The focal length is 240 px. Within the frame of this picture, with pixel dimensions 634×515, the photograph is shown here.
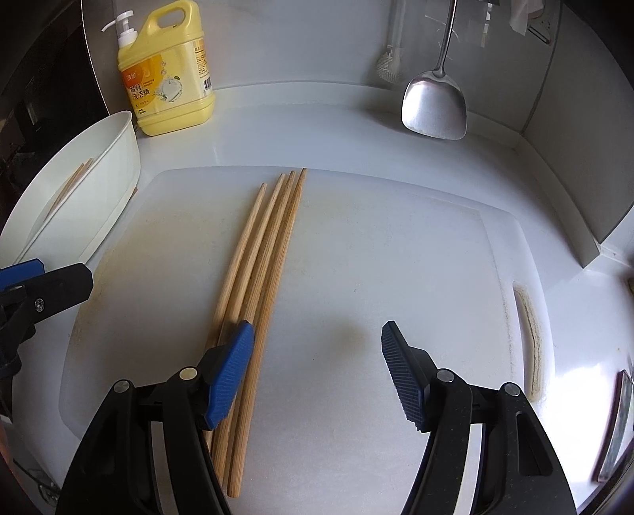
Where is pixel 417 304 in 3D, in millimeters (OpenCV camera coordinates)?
(60, 21, 140)

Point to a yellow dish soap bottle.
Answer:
(170, 75)

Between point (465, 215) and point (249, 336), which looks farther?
point (465, 215)

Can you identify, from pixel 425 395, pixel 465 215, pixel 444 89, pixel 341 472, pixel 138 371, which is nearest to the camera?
pixel 425 395

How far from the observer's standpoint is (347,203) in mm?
182

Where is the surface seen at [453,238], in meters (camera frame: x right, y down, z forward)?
(0.105, -0.025, 0.168)

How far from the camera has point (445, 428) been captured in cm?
5.0

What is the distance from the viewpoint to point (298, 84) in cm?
29.2

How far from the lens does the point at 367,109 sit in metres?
0.31

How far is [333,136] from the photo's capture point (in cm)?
25.7

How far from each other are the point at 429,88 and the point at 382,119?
3.49 inches

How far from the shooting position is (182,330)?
0.419 ft

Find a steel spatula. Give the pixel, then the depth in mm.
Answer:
(434, 103), 231 mm

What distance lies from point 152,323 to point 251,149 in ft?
0.68

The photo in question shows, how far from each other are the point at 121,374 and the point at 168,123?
13.76 inches

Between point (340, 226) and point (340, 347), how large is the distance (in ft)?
0.28

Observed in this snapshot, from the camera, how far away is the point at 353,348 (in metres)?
0.13

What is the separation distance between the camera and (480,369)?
0.12m

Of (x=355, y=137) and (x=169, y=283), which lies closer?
(x=169, y=283)
